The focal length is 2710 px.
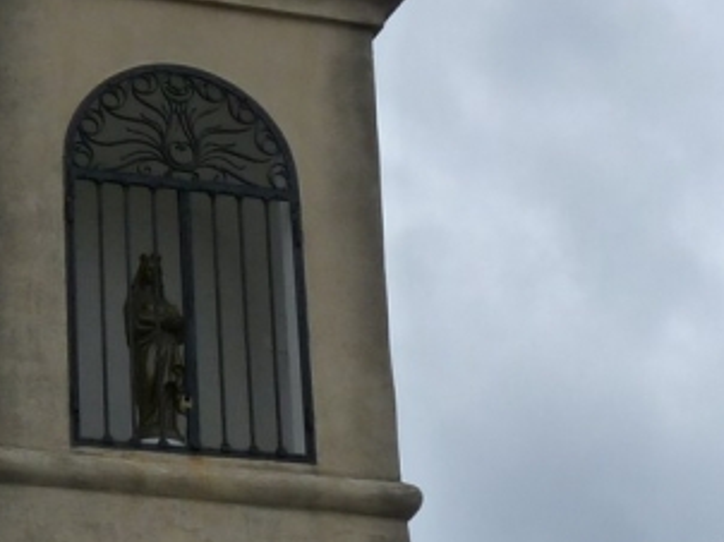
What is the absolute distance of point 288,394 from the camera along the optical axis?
37.5 ft

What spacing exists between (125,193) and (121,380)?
79 cm

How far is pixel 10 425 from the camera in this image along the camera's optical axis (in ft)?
34.5

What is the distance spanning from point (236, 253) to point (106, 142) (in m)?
0.81

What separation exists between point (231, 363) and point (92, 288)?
2.23 ft

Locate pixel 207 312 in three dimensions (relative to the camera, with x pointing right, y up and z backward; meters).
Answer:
(-0.67, -0.18, -11.71)

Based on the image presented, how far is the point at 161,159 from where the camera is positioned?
11.4m

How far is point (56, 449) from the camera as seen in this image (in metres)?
10.6

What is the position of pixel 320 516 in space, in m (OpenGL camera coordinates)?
(-0.17, -0.99, -10.91)

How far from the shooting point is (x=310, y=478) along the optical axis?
36.0 feet

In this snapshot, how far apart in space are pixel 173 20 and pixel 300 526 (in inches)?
90.4

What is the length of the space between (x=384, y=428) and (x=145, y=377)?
1.02 m

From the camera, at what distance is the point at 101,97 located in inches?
445

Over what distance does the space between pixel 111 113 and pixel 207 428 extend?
1.38 meters

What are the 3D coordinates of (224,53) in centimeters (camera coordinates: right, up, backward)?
(-59, 93, -1165)

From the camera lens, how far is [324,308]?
11.4 meters

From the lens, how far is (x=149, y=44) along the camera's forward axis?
1149 centimetres

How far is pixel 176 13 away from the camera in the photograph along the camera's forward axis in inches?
457
